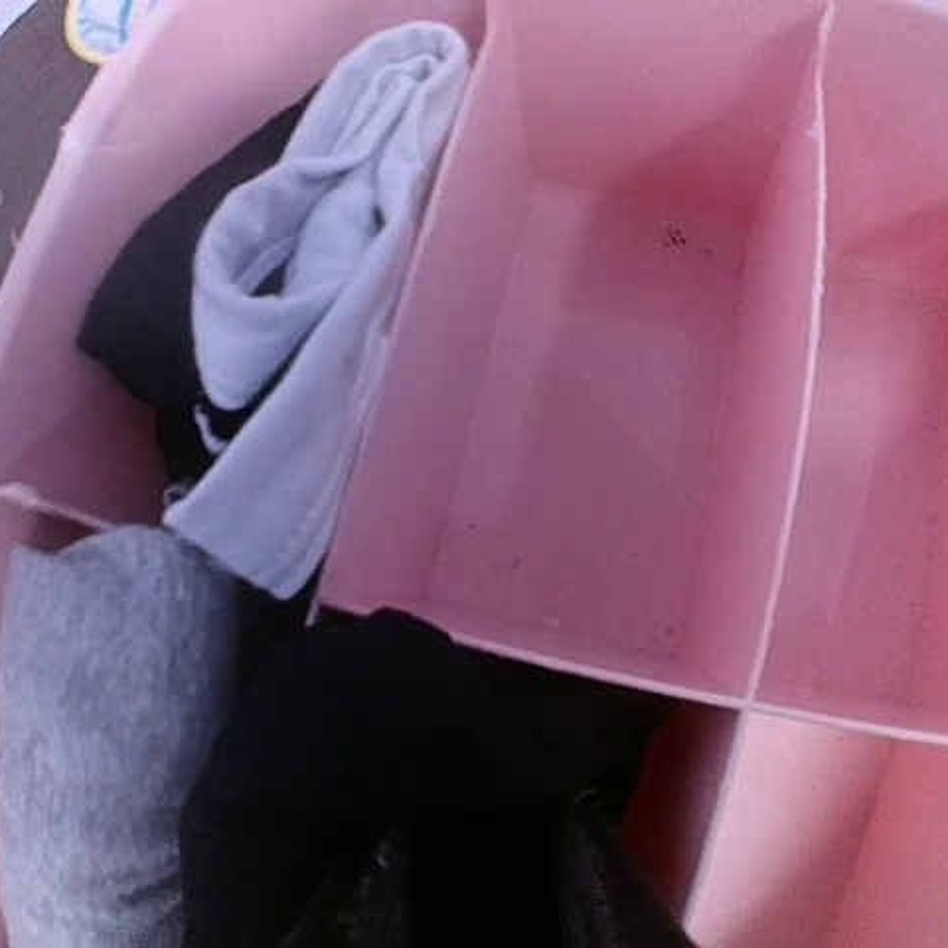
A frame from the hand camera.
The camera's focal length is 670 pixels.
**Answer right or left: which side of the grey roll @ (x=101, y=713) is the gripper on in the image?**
right

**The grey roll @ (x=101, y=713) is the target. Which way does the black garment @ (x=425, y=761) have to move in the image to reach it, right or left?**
left

